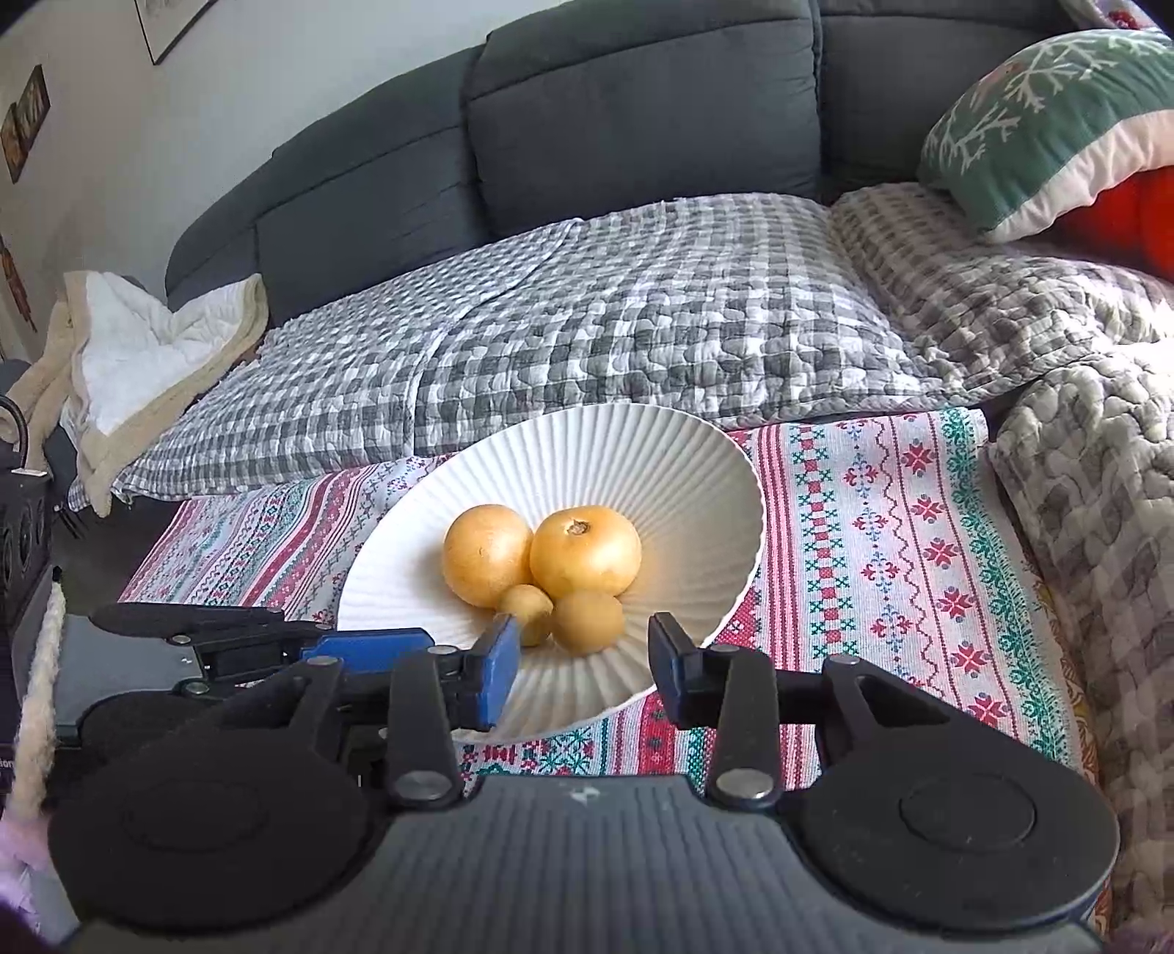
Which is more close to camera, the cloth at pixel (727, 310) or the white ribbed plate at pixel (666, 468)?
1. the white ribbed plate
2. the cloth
1
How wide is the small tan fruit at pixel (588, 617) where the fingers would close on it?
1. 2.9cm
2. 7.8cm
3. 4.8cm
1
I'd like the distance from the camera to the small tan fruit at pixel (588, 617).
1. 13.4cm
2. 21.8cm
2
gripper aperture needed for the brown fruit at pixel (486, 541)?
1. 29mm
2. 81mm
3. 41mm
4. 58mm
3
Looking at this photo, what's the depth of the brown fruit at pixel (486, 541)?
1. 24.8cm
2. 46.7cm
1
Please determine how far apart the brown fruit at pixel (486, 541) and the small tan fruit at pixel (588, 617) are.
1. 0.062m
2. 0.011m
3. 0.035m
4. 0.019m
1
